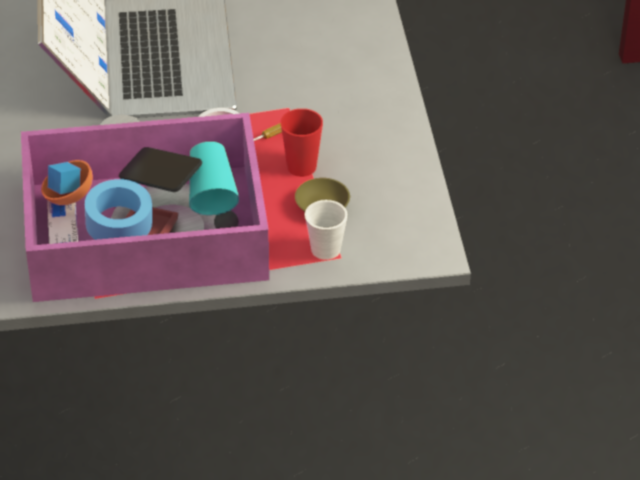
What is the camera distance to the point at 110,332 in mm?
4643

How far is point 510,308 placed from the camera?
4.702m

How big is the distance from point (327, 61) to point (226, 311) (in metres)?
0.991

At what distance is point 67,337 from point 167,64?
100.4cm

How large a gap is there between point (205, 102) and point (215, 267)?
1.531 feet

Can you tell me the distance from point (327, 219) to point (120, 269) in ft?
1.219

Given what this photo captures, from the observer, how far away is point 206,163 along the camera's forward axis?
3.440 m

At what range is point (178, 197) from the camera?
357.9cm

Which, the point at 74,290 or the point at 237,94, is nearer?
the point at 74,290

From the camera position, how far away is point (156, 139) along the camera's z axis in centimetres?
357.8

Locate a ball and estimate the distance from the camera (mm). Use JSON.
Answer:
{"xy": [226, 220], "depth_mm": 3471}

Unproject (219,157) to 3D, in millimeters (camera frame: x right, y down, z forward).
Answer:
(-171, -140, 3454)

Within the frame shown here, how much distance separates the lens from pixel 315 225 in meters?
3.491

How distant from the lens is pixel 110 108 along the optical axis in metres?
3.747

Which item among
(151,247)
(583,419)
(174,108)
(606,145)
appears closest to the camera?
(151,247)

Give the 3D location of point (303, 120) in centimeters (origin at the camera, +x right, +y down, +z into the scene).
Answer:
(-2.9, -21.3, 362.1)

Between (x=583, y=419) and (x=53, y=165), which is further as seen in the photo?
(x=583, y=419)

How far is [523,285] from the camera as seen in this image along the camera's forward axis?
4.756 metres
